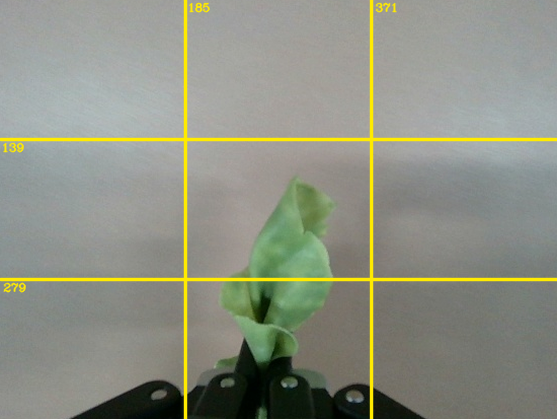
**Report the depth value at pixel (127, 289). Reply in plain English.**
Around 25 cm.

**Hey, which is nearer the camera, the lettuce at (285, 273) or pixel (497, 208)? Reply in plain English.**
The lettuce at (285, 273), it seems.

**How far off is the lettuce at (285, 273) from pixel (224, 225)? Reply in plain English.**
About 11 cm apart.

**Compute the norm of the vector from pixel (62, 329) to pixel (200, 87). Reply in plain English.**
approx 17 cm

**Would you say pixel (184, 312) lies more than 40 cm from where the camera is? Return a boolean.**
false

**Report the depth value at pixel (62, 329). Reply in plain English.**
25 cm.

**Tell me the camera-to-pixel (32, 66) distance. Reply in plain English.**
Depth: 23 cm.

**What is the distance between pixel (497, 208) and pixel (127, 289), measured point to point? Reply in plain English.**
Looks like 24 cm.

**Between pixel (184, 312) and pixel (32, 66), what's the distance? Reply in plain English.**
roughly 17 cm

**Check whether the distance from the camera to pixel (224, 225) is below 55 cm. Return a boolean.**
true

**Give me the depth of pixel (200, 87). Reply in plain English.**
Around 23 cm.

